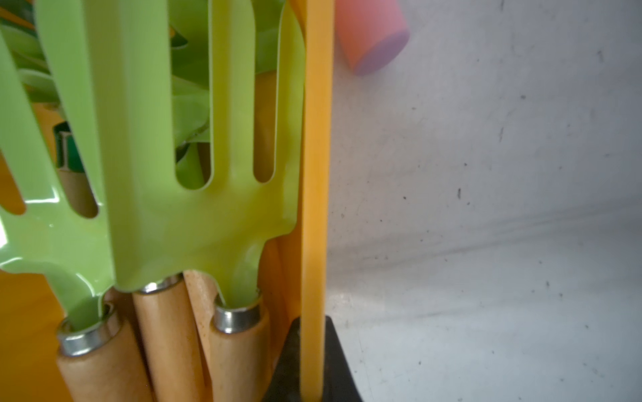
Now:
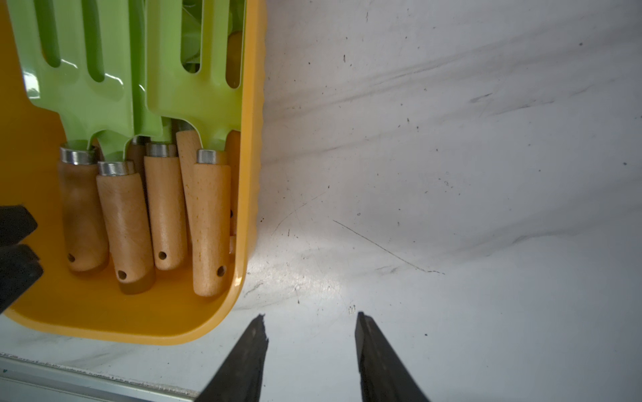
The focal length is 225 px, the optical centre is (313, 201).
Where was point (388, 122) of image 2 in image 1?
[516, 285]
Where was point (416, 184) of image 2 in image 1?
[548, 369]
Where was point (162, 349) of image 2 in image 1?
out of view
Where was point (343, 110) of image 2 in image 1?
[451, 265]
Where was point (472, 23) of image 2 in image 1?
out of view
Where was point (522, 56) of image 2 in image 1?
out of view
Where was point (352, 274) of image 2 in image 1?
out of view
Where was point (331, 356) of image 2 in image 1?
out of view
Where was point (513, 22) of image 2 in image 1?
out of view
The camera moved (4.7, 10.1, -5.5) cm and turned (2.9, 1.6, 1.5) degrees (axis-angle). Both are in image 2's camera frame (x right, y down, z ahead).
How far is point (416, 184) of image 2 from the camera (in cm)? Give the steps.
Match in image 1: (548, 369)
Lens distortion: small, but non-square pixels can throw off triangulation
Depth by eye ≈ 17.7 cm
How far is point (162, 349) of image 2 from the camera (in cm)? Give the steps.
Match in image 1: out of view, so can't triangulate
Depth by eye ≈ 19.7 cm
